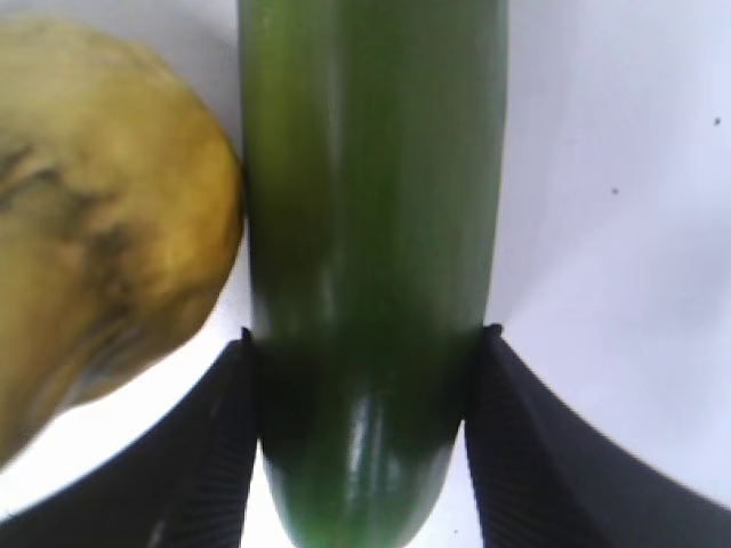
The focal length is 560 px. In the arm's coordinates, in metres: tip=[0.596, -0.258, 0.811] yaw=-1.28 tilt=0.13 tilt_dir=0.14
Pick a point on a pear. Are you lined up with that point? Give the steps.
Pear: pixel (103, 228)
Going straight down, the gripper lands at: (362, 370)
Offset right in the image ≈ -0.035 m
Offset up in the image ≈ 0.042 m
Image right, in the arm's axes = (cos(yaw), sin(yaw)) = (cos(-1.28), sin(-1.28)) = (0.287, -0.958)
Image up, in the arm's axes = (-sin(yaw), cos(yaw)) = (0.958, 0.287)
Move = offset right × image right + offset up × image up = -0.035 × (0.287, -0.958) + 0.042 × (0.958, 0.287) = (0.030, 0.046) m
New position = tip + move = (0.596, -0.258) + (0.030, 0.046) = (0.626, -0.212) m
Length of the move = √(0.030² + 0.046²) = 0.055 m
Lined up (within 0.02 m)? 0.055 ≥ 0.02, so no
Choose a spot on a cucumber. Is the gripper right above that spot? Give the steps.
Cucumber: pixel (370, 204)
Going straight down, the gripper lands at: (362, 370)
Offset right in the image ≈ 0.001 m
Offset up in the image ≈ 0.041 m
Image right, in the arm's axes = (cos(yaw), sin(yaw)) = (cos(-1.28), sin(-1.28)) = (0.287, -0.958)
Image up, in the arm's axes = (-sin(yaw), cos(yaw)) = (0.958, 0.287)
Move = offset right × image right + offset up × image up = 0.001 × (0.287, -0.958) + 0.041 × (0.958, 0.287) = (0.040, 0.011) m
New position = tip + move = (0.596, -0.258) + (0.040, 0.011) = (0.636, -0.247) m
Length of the move = √(0.040² + 0.011²) = 0.041 m
Lined up (within 0.02 m)? 0.041 ≥ 0.02, so no
